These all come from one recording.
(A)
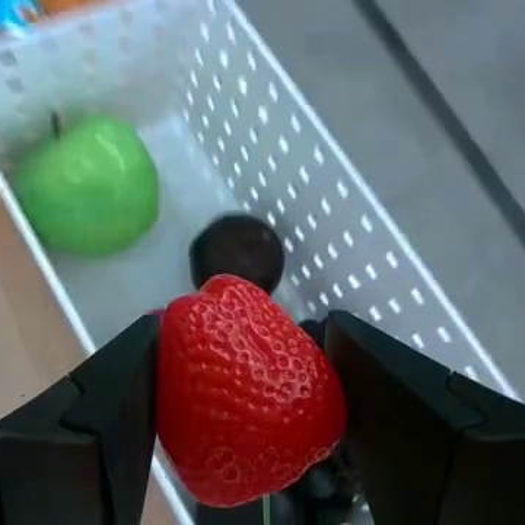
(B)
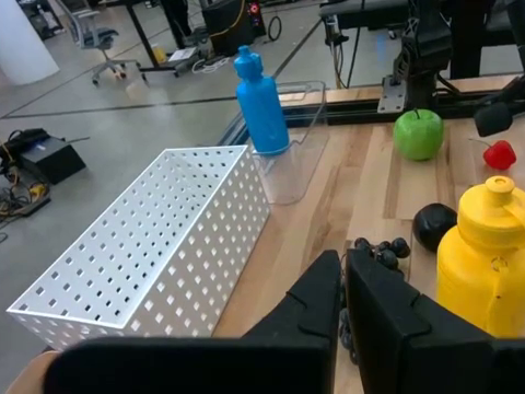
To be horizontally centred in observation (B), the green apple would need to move left.
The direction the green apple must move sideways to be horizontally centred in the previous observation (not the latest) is right.
